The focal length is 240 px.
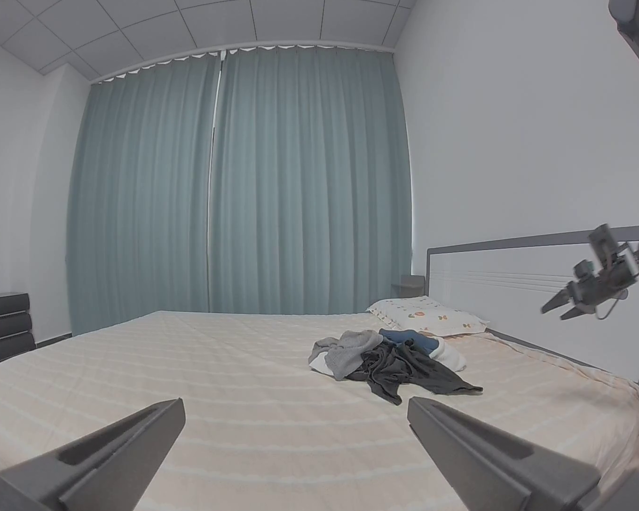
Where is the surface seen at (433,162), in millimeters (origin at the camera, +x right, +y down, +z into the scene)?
(830, -686, 1675)

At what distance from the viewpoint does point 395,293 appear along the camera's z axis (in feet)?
6.65

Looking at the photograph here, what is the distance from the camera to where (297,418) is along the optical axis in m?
0.44

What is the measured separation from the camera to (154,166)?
1850 millimetres

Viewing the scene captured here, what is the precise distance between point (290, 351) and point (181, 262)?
57.48 inches

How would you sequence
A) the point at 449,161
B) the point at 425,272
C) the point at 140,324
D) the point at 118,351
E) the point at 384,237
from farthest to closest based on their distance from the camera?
1. the point at 384,237
2. the point at 425,272
3. the point at 449,161
4. the point at 140,324
5. the point at 118,351

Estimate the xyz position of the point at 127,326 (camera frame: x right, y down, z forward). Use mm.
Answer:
(-1053, 369, 1057)

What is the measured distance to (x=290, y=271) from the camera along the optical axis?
192.6 centimetres

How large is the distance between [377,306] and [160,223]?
1.87m

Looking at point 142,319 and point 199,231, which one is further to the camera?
point 199,231

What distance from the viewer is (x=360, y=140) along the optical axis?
6.687 ft

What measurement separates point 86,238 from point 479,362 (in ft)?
10.03

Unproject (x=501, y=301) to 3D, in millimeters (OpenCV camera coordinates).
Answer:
(844, 187, 977)

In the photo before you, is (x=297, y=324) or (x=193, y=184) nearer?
(x=297, y=324)

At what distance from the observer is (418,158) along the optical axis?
1.89m

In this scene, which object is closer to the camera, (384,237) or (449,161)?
(449,161)

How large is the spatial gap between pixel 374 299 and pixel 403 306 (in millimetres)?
664

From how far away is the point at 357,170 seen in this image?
6.642 feet

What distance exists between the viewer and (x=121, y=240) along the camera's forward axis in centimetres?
179.5

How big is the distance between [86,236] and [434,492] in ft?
9.57

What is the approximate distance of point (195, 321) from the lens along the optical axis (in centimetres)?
126.6

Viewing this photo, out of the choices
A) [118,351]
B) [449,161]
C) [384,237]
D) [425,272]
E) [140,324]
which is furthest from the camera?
[384,237]

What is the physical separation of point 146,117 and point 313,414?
2.74 metres
